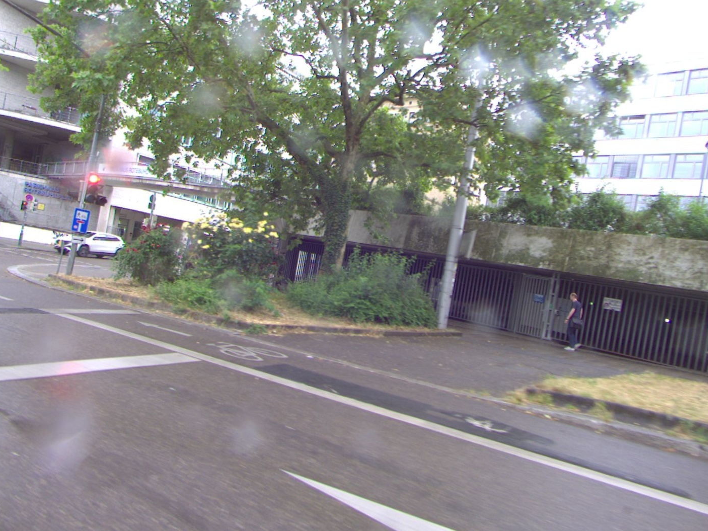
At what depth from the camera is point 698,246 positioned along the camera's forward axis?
15.6 m

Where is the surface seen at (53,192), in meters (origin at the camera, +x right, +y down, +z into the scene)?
(-23.07, -5.40, 38.50)

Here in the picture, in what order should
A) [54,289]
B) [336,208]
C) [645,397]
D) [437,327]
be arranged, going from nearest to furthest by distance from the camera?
1. [645,397]
2. [54,289]
3. [437,327]
4. [336,208]

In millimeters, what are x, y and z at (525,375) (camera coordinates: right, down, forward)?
(3297, 2039, 9585)

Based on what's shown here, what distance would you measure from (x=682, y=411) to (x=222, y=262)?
9.32 meters

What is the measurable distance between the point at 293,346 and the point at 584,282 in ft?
53.9

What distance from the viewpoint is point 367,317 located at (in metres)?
13.1

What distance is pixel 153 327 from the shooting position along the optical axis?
9201mm

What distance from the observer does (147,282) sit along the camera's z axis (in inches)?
551

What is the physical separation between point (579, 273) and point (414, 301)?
679 centimetres

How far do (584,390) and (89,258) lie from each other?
98.4ft

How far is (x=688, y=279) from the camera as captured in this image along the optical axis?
1554cm

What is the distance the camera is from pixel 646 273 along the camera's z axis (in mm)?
16260

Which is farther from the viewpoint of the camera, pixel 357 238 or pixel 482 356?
pixel 357 238

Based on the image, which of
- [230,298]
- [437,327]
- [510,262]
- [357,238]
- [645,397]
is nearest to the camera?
[645,397]

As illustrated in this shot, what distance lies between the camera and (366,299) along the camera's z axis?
43.5ft

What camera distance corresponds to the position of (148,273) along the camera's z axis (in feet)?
45.5

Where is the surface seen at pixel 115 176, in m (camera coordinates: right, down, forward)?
(-15.40, -5.50, 32.28)

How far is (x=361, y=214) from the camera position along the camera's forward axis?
80.0ft

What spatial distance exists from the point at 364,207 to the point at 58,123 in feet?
87.7

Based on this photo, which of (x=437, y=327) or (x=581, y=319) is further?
(x=581, y=319)

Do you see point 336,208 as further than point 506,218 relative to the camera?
No

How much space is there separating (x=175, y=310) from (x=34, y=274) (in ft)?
24.6
